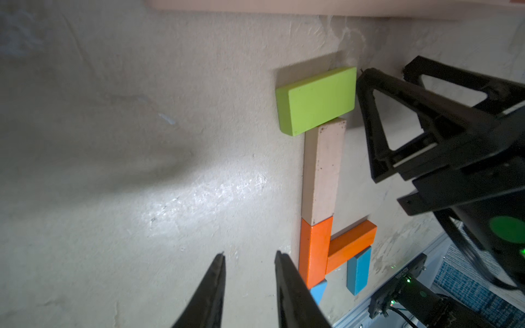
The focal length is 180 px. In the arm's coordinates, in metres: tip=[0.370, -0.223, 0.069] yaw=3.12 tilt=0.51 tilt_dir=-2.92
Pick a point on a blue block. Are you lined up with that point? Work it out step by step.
Blue block: at (358, 265)
Where the gripper would land: (226, 216)
Error right in the picture ≈ 0.179 m
Error up in the picture ≈ -0.134 m
Picture right, in the arm's axes = (cos(yaw), sin(yaw)) = (cos(3.12), sin(3.12)) = (-1.000, 0.022)
Picture up, in the arm's axes = (-sin(yaw), cos(yaw)) = (-0.022, -1.000)
Move = error right × picture right + error up × picture up = 0.179 × (-1.000, 0.022) + (-0.134) × (-0.022, -1.000) = (-0.176, 0.138) m
Goal = tip + move = (0.370, -0.223) + (-0.176, 0.138) = (0.194, -0.085) m
Distance to move = √((-0.176)² + 0.138²) = 0.224 m
Lined up (within 0.02 m)? 0.224 ≥ 0.02, so no
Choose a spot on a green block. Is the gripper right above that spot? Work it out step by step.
Green block: at (316, 99)
Where the gripper would land: (226, 216)
Error right in the picture ≈ 0.059 m
Error up in the picture ≈ 0.074 m
Picture right, in the arm's axes = (cos(yaw), sin(yaw)) = (cos(3.12), sin(3.12)) = (-1.000, 0.022)
Picture up, in the arm's axes = (-sin(yaw), cos(yaw)) = (-0.022, -1.000)
Move = error right × picture right + error up × picture up = 0.059 × (-1.000, 0.022) + 0.074 × (-0.022, -1.000) = (-0.061, -0.073) m
Goal = tip + move = (0.370, -0.223) + (-0.061, -0.073) = (0.309, -0.296) m
Distance to move = √((-0.061)² + (-0.073)²) = 0.095 m
Lined up (within 0.02 m)? 0.095 ≥ 0.02, so no
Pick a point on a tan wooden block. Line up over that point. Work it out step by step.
Tan wooden block: at (325, 137)
Where the gripper would land: (226, 216)
Error right in the picture ≈ 0.075 m
Error up in the picture ≈ 0.049 m
Picture right, in the arm's axes = (cos(yaw), sin(yaw)) = (cos(3.12), sin(3.12)) = (-1.000, 0.022)
Picture up, in the arm's axes = (-sin(yaw), cos(yaw)) = (-0.022, -1.000)
Move = error right × picture right + error up × picture up = 0.075 × (-1.000, 0.022) + 0.049 × (-0.022, -1.000) = (-0.076, -0.047) m
Goal = tip + move = (0.370, -0.223) + (-0.076, -0.047) = (0.294, -0.270) m
Distance to move = √((-0.076)² + (-0.047)²) = 0.089 m
Already lined up (within 0.02 m)? 0.089 ≥ 0.02, so no
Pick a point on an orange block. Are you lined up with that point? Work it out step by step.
Orange block: at (316, 234)
Where the gripper would land: (226, 216)
Error right in the picture ≈ 0.083 m
Error up in the picture ≈ -0.041 m
Picture right, in the arm's axes = (cos(yaw), sin(yaw)) = (cos(3.12), sin(3.12)) = (-1.000, 0.022)
Picture up, in the arm's axes = (-sin(yaw), cos(yaw)) = (-0.022, -1.000)
Move = error right × picture right + error up × picture up = 0.083 × (-1.000, 0.022) + (-0.041) × (-0.022, -1.000) = (-0.082, 0.043) m
Goal = tip + move = (0.370, -0.223) + (-0.082, 0.043) = (0.288, -0.180) m
Distance to move = √((-0.082)² + 0.043²) = 0.093 m
Lined up (within 0.02 m)? 0.093 ≥ 0.02, so no
